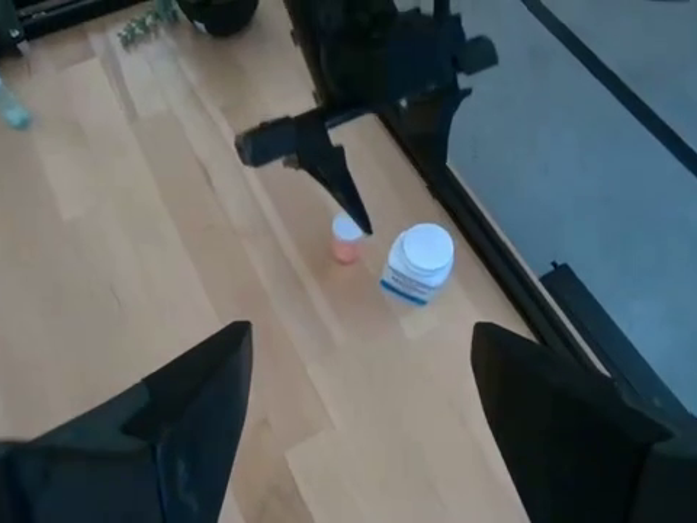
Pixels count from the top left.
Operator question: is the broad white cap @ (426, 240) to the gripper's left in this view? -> no
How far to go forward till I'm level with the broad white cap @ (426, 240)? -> approximately 9.8 in
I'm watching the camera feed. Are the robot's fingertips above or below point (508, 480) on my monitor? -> above
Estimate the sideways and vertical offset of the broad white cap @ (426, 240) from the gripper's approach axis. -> right 2.9 in, down 2.3 in
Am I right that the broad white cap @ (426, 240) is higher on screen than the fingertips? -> yes
